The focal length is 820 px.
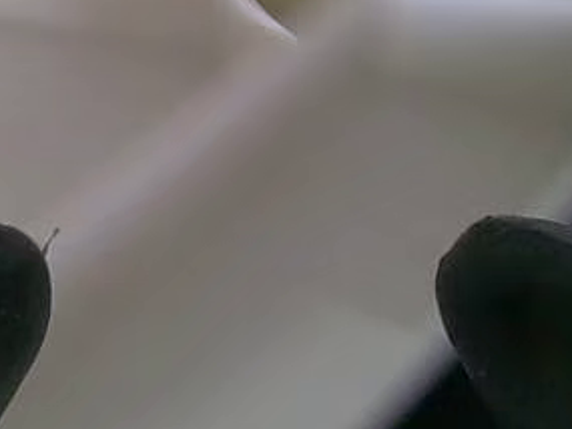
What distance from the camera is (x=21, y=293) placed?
0.086 metres

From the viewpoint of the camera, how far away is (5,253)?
8.5cm

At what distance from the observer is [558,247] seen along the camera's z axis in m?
0.085

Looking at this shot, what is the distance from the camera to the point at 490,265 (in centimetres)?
9.3
